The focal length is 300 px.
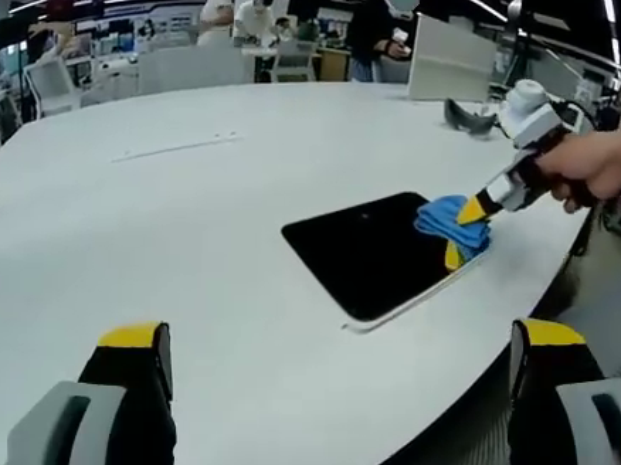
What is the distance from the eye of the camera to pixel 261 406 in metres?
0.20

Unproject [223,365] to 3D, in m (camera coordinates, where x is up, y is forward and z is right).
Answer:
(-0.113, 0.230, -0.075)

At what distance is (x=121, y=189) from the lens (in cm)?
46.6

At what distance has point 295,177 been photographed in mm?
505

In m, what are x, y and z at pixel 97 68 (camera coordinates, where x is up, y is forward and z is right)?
(1.473, 2.007, -2.095)

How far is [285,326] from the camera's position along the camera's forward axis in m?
0.27

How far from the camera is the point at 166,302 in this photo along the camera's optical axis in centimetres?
27.9

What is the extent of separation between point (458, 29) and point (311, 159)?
103.4 cm

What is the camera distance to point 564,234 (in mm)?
386

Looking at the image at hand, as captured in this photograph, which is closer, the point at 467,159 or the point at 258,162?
the point at 258,162

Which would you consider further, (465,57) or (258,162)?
(465,57)

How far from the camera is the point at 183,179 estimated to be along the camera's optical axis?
496 mm

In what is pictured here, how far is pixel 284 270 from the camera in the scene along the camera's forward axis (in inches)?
12.89

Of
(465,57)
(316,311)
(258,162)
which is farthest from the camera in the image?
(465,57)

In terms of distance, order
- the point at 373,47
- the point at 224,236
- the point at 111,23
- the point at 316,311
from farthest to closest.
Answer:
the point at 111,23 > the point at 373,47 > the point at 224,236 > the point at 316,311

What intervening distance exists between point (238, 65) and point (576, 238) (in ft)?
4.65

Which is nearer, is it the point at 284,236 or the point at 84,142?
the point at 284,236

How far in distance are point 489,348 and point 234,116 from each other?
84.0 centimetres

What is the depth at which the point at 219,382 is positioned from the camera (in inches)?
8.54

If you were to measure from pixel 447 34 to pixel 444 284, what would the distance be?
116.4 cm

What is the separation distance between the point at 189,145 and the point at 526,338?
70.1 cm

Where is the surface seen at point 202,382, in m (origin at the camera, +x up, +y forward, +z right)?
(-0.124, 0.215, -0.091)

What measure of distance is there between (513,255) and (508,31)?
2.02 metres
